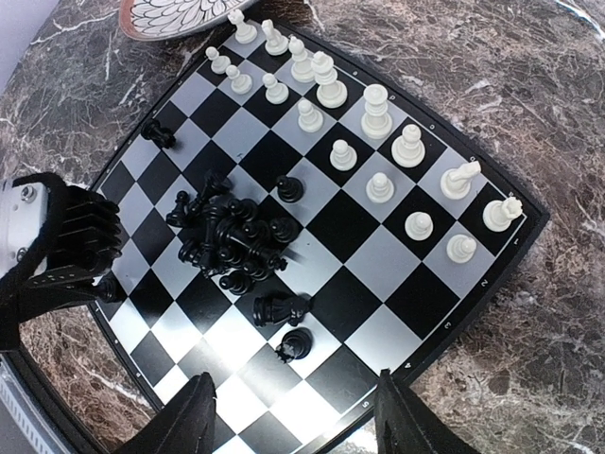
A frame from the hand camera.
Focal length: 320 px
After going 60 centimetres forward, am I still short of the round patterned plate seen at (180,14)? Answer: no
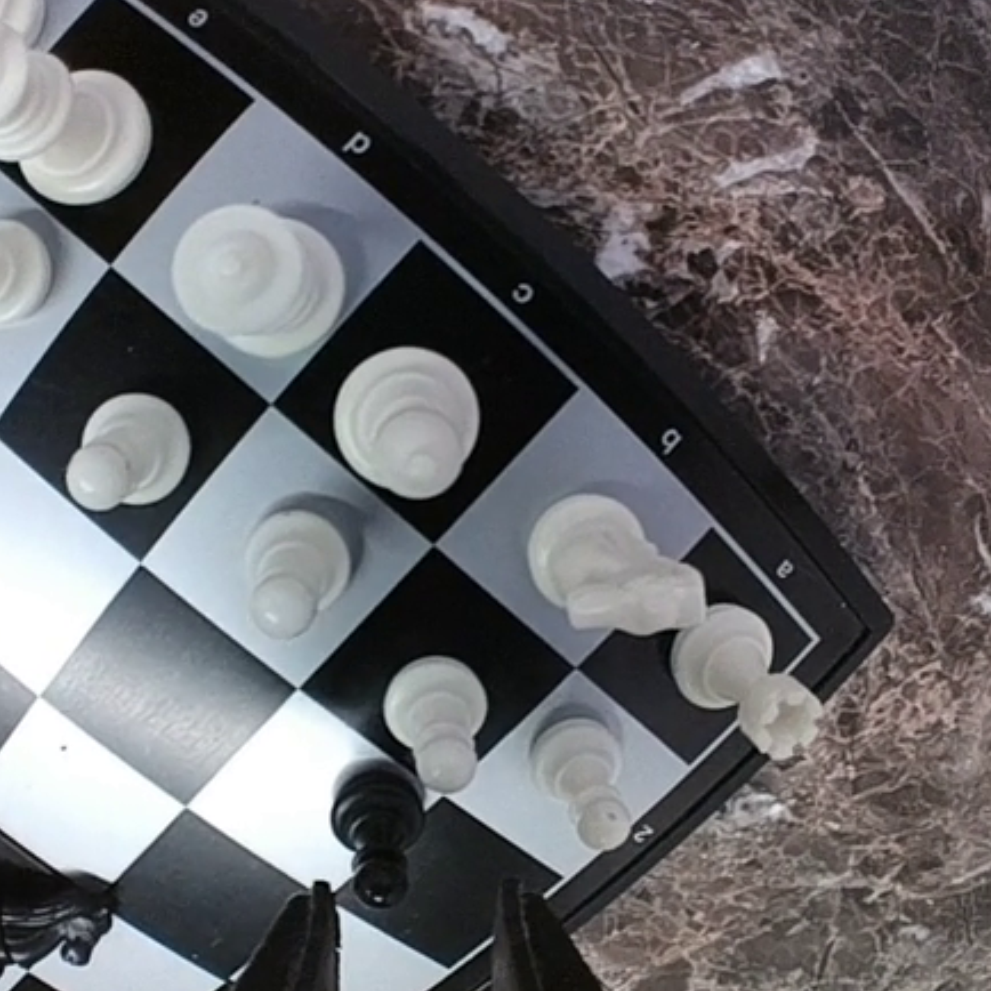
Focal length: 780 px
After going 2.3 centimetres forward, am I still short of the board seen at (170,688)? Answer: yes
